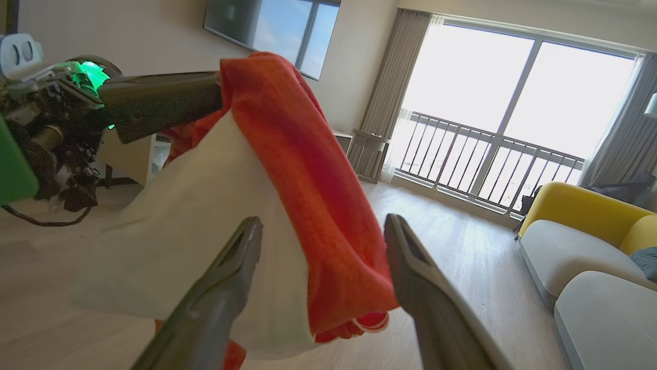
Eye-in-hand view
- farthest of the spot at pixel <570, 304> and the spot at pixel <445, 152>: spot at pixel <445, 152>
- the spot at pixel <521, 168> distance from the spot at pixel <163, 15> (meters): 3.53
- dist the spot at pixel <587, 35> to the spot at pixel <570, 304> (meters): 2.81
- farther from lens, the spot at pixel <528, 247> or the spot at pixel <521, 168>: spot at pixel <521, 168>
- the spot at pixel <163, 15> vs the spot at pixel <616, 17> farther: spot at pixel <616, 17>
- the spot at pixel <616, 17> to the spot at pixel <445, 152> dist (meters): 1.95
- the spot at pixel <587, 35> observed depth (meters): 2.80
